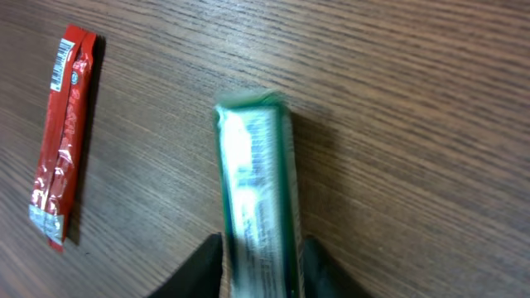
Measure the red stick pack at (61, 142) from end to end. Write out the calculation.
Real span ~ 14.3 cm
Opposite edges: (45, 235), (81, 29)
Span in pixels = sqrt((81 - 45)**2 + (235 - 29)**2) = 209 px
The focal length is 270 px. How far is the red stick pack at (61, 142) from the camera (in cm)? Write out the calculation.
Distance = focal length * real span / span in pixels = 270 * 14.3 / 209 = 18.5 cm
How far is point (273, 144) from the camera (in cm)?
8.5
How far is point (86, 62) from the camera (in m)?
0.163
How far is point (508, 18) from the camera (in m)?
0.091
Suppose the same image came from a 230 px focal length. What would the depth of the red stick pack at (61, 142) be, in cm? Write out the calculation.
Distance = focal length * real span / span in pixels = 230 * 14.3 / 209 = 15.7 cm
